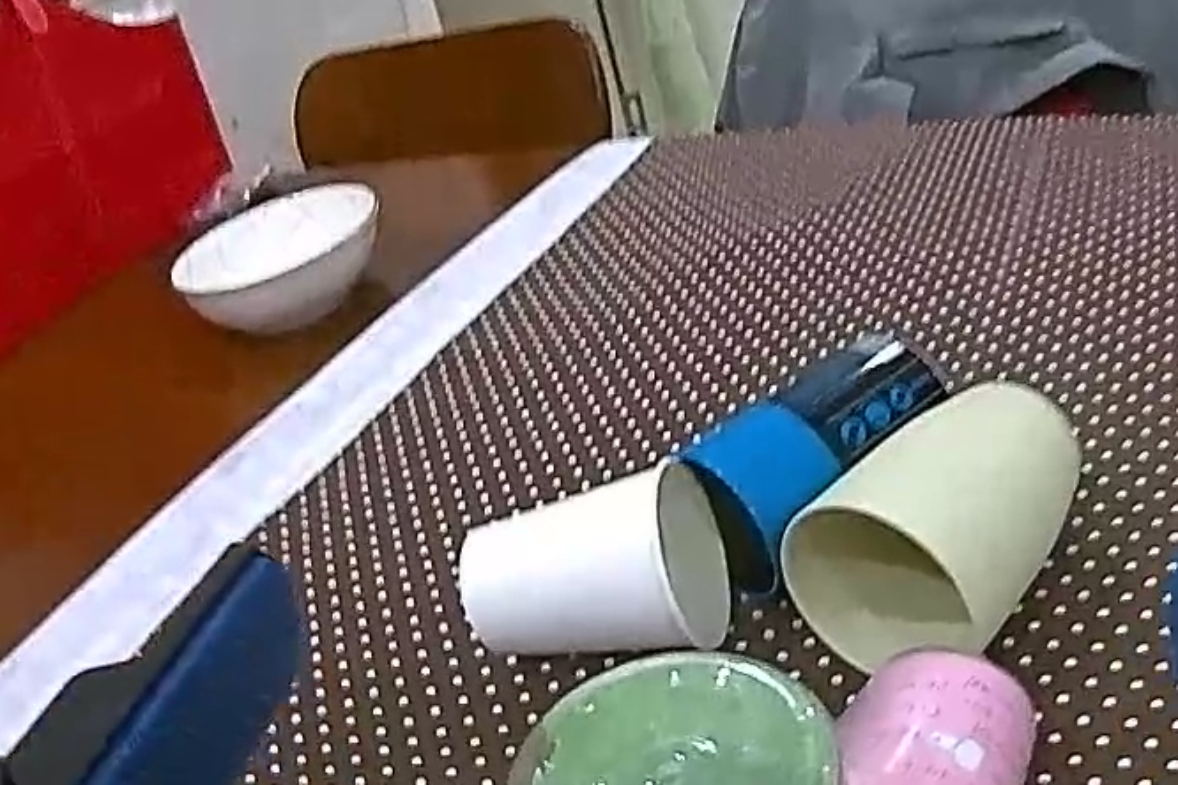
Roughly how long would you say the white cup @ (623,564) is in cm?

It's 10.2cm long.

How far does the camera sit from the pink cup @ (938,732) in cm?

27.8cm or so.

